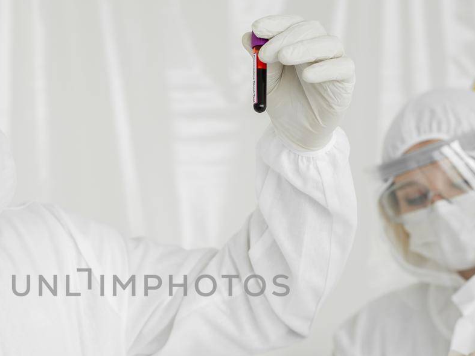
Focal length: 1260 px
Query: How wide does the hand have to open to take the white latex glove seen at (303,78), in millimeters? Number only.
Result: 92
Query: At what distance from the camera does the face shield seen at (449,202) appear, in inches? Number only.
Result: 70.0
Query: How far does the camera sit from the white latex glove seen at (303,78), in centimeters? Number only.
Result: 126.4
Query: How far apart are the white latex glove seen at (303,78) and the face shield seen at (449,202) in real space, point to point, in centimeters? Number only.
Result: 58.7
